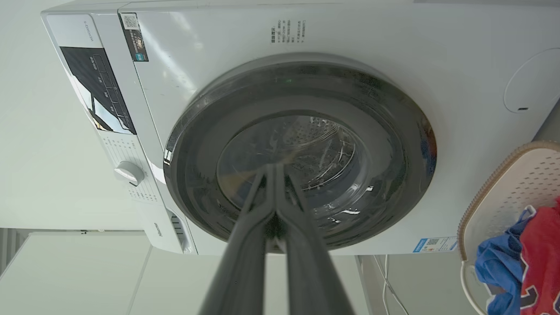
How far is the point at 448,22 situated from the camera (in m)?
0.368

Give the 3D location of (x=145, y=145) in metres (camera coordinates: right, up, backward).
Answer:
(-0.252, 0.024, -0.489)

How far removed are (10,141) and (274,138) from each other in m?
1.386

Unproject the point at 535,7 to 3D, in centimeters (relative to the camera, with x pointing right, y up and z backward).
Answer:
(35.5, 20.8, -36.1)

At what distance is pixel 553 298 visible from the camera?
37.1 cm

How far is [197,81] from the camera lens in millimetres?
406

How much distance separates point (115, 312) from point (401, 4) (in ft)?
4.878

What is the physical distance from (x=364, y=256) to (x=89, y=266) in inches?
58.20

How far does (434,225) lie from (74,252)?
5.562ft

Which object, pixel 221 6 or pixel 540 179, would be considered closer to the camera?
pixel 221 6

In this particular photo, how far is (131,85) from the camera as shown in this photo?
0.411 meters

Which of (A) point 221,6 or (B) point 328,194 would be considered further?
(B) point 328,194

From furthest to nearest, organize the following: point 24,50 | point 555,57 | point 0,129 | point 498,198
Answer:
point 0,129 > point 24,50 > point 498,198 > point 555,57

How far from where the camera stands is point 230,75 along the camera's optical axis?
373mm

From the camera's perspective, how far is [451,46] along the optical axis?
389 millimetres

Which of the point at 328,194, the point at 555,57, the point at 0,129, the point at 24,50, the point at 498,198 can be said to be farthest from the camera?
the point at 0,129

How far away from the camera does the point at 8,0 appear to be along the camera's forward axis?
80.5 cm

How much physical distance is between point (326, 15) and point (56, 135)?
4.358 ft

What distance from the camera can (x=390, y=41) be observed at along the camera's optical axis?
38.0 cm

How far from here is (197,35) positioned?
0.364m

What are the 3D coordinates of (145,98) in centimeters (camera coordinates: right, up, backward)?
(-22.0, 9.6, -42.5)

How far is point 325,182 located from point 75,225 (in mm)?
1692

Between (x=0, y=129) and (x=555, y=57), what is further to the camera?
(x=0, y=129)
